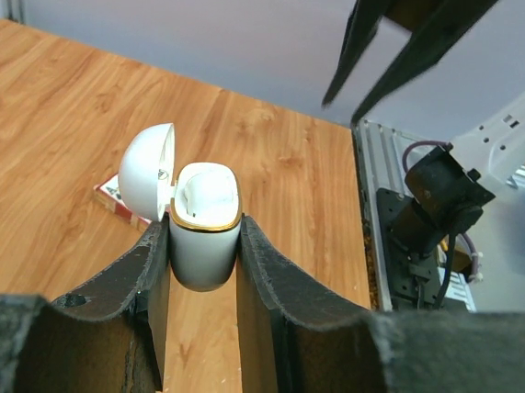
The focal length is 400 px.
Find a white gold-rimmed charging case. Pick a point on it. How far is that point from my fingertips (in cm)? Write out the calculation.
Where the fingertips would meet: at (205, 222), depth ~ 14.9 cm
White gold-rimmed charging case: at (203, 196), depth ~ 11.9 cm
Ahead = object depth - fingertip depth = 11.9 - 14.9 = -3.0 cm
Right of the fingertips ~ 0.0 cm
Down from the fingertips ~ -1.1 cm
Total distance = sqrt(ahead**2 + right**2 + down**2) = sqrt((-3.0)**2 + 0.0**2 + (-1.1)**2) = 3.2 cm
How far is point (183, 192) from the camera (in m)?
0.122
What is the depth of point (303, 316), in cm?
6.6
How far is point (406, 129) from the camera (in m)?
0.798
